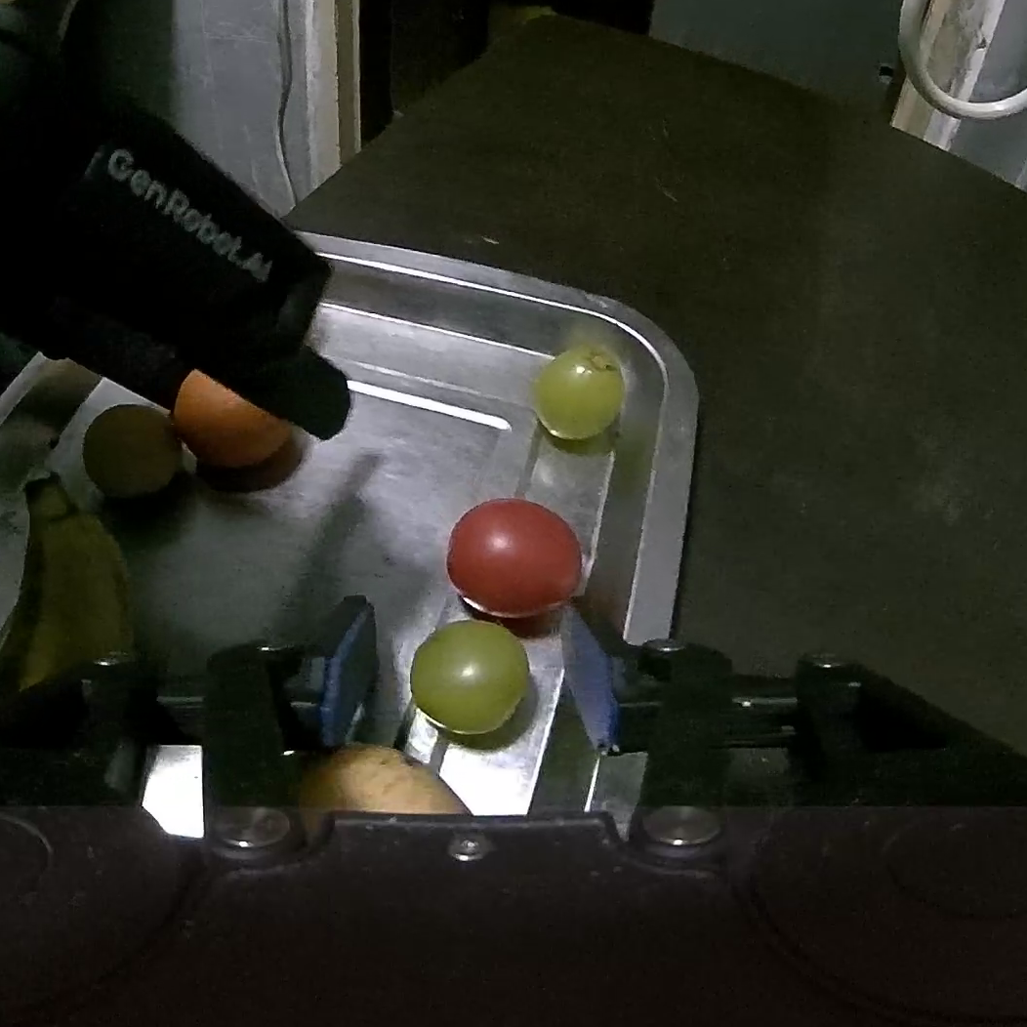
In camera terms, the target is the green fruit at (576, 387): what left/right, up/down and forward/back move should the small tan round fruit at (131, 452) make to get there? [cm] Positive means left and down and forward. -12.2, -1.8, 2.2
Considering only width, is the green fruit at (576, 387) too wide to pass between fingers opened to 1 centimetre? yep
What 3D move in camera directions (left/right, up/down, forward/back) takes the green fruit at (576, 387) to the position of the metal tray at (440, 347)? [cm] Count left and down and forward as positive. 4.0, -1.6, 3.7
